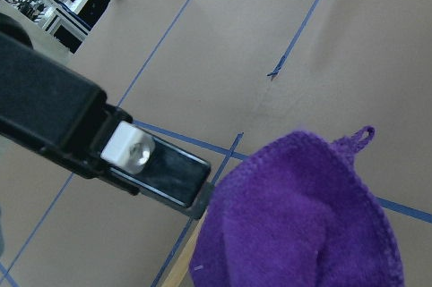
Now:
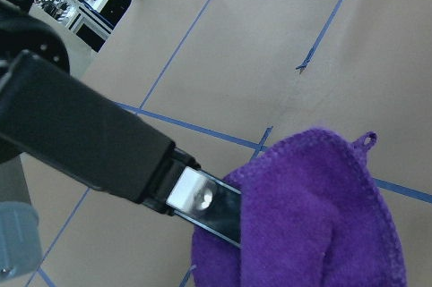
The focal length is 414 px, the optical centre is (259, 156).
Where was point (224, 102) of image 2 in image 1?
[197, 107]
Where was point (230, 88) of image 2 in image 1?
[203, 94]
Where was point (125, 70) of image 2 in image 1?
[100, 73]
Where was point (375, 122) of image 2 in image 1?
[342, 129]
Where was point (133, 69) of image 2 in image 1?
[108, 72]
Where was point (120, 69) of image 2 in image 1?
[95, 72]
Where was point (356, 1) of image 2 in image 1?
[327, 10]
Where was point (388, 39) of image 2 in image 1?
[356, 48]
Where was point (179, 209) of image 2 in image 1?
moved
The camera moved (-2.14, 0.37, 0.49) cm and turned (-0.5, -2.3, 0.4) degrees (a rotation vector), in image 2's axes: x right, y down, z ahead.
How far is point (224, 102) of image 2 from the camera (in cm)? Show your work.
In image 1: (197, 107)
Lens distortion: small
Without the rotation = (197, 107) rotated by (0.5, 2.3, -0.4) degrees = (213, 104)
Shift in x = 213 - 224 = -11 px
Pixels from centre = 213 - 259 = -46 px
Depth = (focal length * move right - pixels from centre * move ahead) / shift = (414 * (-2.14) - (-46) * 0.49) / (-11) = (-885.96 - (-22.54)) / (-11) = -863.42 / (-11) = 78.5 cm
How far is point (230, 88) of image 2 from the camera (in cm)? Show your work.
In image 1: (203, 94)
Lens distortion: small
Without the rotation = (203, 94) rotated by (0.5, 2.3, -0.4) degrees = (219, 91)
Shift in x = 219 - 230 = -11 px
Pixels from centre = 219 - 259 = -40 px
Depth = (focal length * move right - pixels from centre * move ahead) / shift = (414 * (-2.14) - (-40) * 0.49) / (-11) = (-885.96 - (-19.6)) / (-11) = -866.36 / (-11) = 78.8 cm
